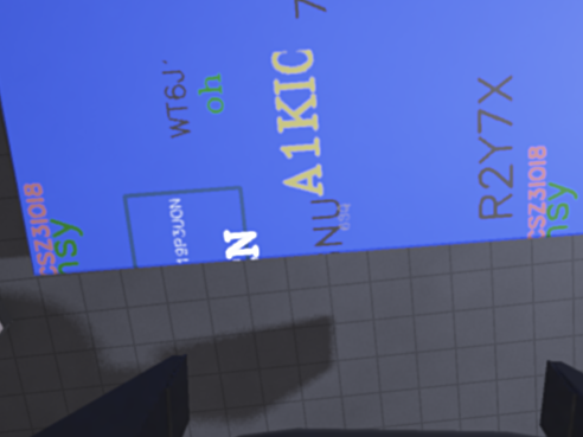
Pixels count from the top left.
1. vertical offset, wrist-cam image, gripper line to the spot at pixel (x=529, y=400)
down by 3.7 cm
2. Would the gripper still be short of the spot at pixel (x=529, y=400) after advancing 4 cm in the direction it points? (yes/no)
yes
3. How far should I advance the hand so its fingertips are level with the spot at pixel (x=181, y=129)?
2.3 cm
